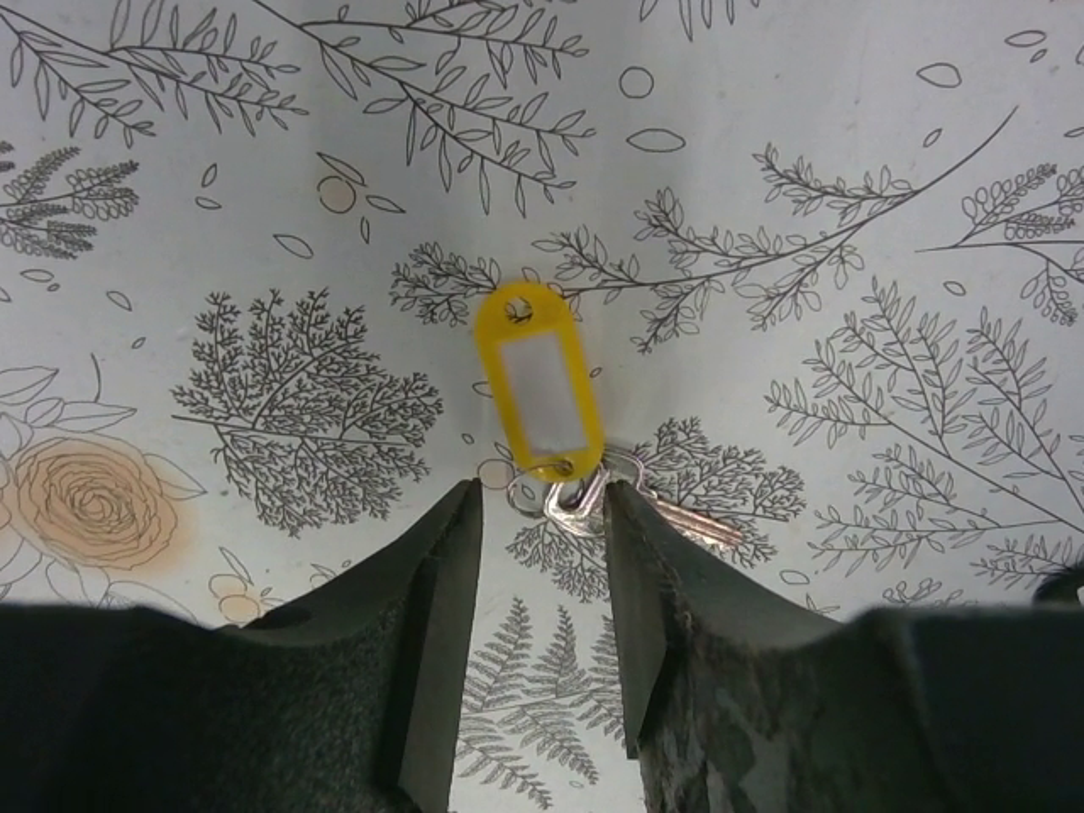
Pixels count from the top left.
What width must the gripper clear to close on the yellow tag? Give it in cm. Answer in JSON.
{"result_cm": 2.2}
